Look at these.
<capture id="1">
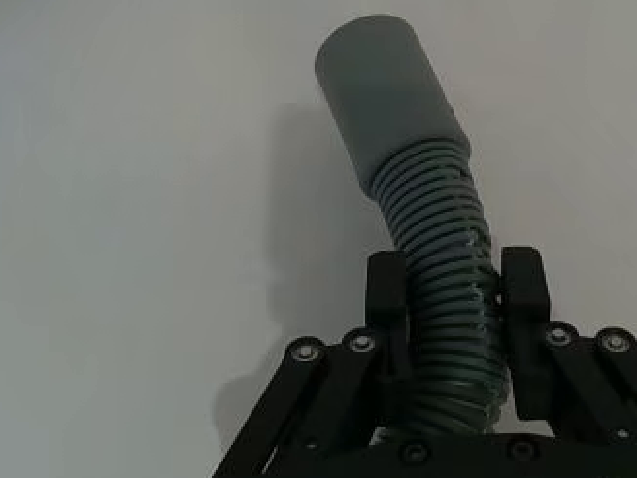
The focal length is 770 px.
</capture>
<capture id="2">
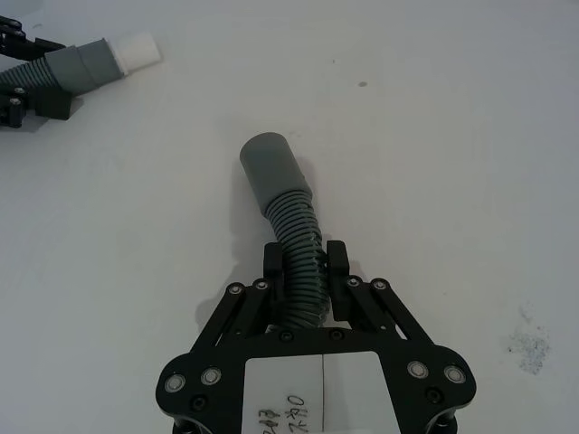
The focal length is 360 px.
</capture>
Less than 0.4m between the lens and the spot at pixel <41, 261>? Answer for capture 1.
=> yes
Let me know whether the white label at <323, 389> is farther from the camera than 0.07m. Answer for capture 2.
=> yes
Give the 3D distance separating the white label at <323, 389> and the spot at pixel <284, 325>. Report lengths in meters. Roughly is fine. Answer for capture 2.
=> Close to 0.06m.
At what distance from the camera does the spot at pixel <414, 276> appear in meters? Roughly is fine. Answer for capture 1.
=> Around 0.17m.
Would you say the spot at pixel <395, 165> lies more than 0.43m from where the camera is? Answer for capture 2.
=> no
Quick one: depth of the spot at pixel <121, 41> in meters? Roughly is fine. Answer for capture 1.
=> Looks like 0.21m.
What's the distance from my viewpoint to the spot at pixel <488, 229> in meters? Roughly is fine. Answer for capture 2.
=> Estimated at 0.18m.
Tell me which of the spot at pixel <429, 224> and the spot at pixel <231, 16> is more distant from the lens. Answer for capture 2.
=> The farther one is the spot at pixel <231, 16>.
